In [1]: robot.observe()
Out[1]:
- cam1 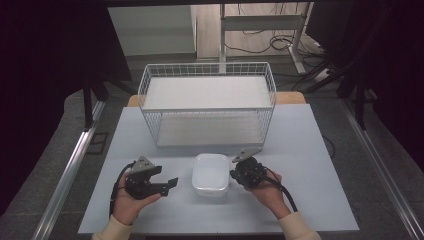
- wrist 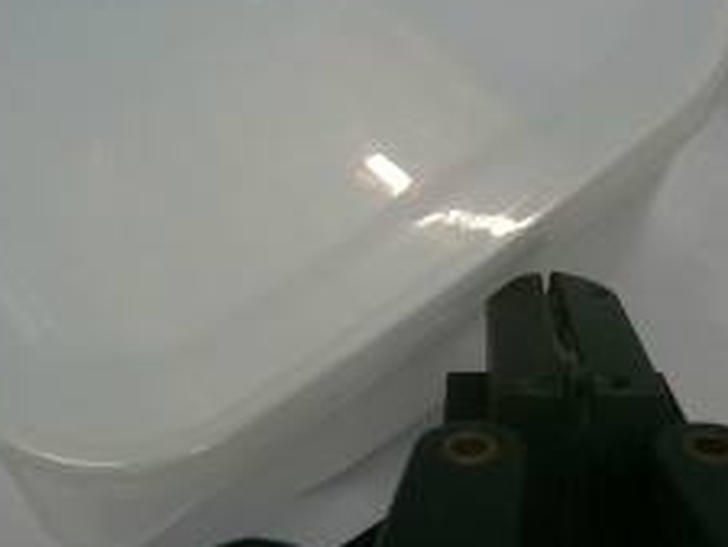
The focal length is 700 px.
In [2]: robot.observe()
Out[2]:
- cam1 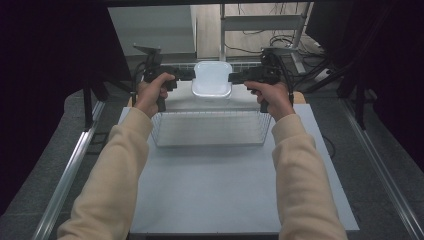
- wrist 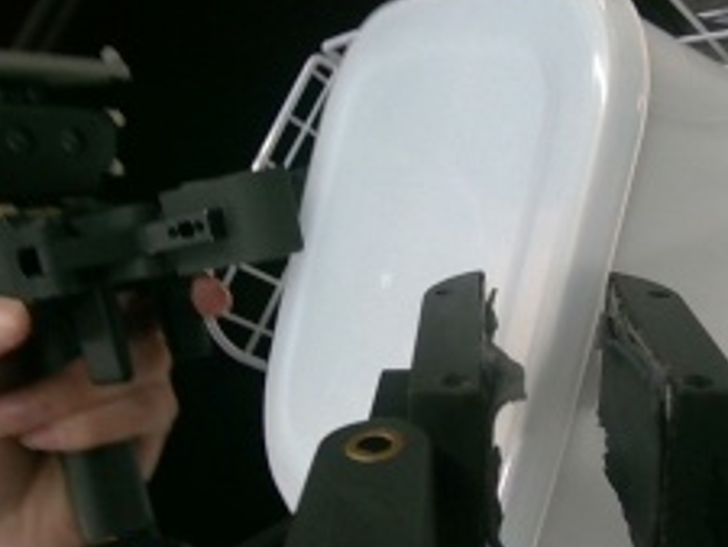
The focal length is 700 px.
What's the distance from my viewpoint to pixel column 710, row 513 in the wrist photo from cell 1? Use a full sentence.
Pixel column 710, row 513 in the wrist photo from cell 1 sits 5.7 cm from the camera.
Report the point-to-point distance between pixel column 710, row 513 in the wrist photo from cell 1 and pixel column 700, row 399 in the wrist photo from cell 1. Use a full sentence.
The real-world distance between pixel column 710, row 513 in the wrist photo from cell 1 and pixel column 700, row 399 in the wrist photo from cell 1 is approximately 8.7 cm.
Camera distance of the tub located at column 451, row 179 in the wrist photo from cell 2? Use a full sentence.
The tub located at column 451, row 179 in the wrist photo from cell 2 sits 13.9 cm from the camera.
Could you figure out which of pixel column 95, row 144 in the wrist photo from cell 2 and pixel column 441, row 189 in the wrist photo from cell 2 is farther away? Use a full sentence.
Of pixel column 95, row 144 in the wrist photo from cell 2 and pixel column 441, row 189 in the wrist photo from cell 2, the more distant from the viewpoint is pixel column 95, row 144 in the wrist photo from cell 2.
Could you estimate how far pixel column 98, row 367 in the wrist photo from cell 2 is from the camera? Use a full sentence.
By my estimate, pixel column 98, row 367 in the wrist photo from cell 2 is 20.9 cm from the camera.
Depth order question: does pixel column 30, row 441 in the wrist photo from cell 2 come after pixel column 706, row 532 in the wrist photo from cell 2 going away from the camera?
yes
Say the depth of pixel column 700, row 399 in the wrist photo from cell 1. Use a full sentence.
The scene depth at pixel column 700, row 399 in the wrist photo from cell 1 is 13.5 cm.
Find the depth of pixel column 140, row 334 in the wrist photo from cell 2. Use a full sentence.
The estimated depth of pixel column 140, row 334 in the wrist photo from cell 2 from the camera is 23.9 cm.
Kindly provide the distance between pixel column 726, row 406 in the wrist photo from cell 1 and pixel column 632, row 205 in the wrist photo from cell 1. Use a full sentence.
As the crow flies, pixel column 726, row 406 in the wrist photo from cell 1 to pixel column 632, row 205 in the wrist photo from cell 1 is 4.9 cm.
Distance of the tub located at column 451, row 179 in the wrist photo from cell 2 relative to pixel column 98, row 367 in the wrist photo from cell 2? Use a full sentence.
In the real scene, pixel column 98, row 367 in the wrist photo from cell 2 and the tub located at column 451, row 179 in the wrist photo from cell 2 are separated by 12.2 cm, point to point.
